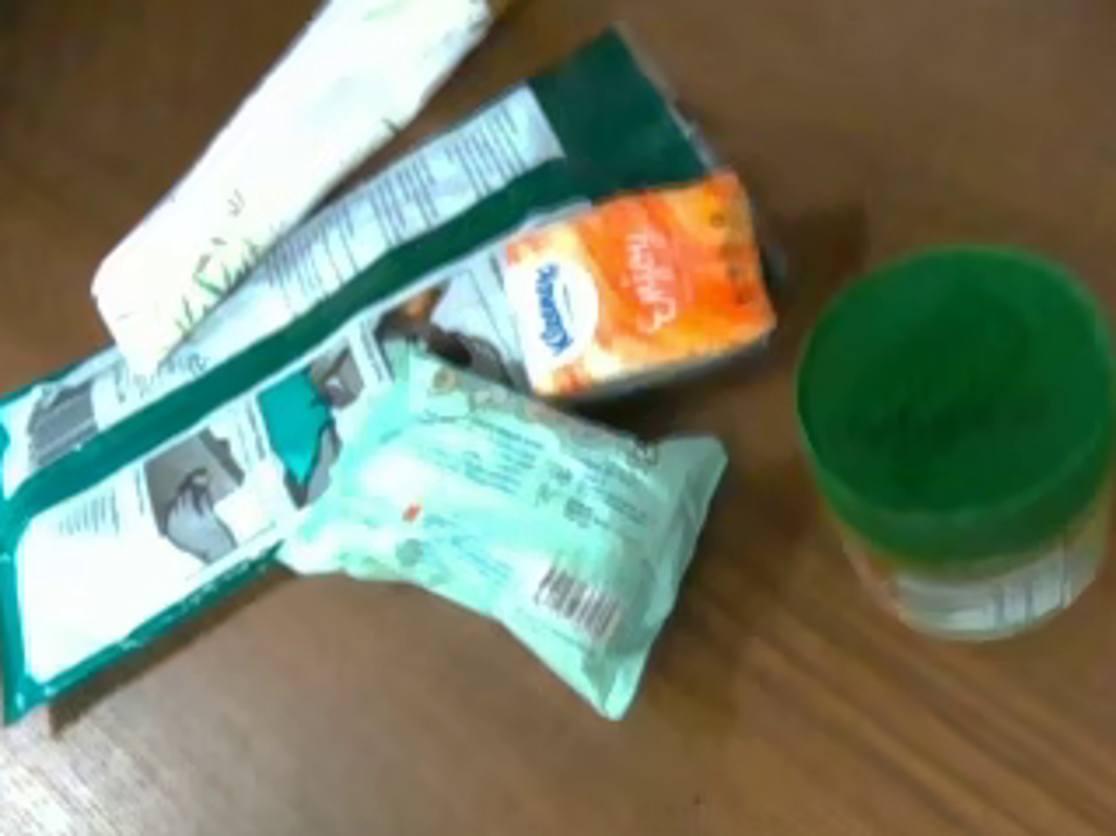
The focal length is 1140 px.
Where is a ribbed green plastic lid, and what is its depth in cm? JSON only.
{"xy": [953, 386], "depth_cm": 23.5}
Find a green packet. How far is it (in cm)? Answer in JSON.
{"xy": [145, 480], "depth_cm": 39.7}
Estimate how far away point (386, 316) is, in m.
0.386
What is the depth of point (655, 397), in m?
0.360
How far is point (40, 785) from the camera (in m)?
0.380
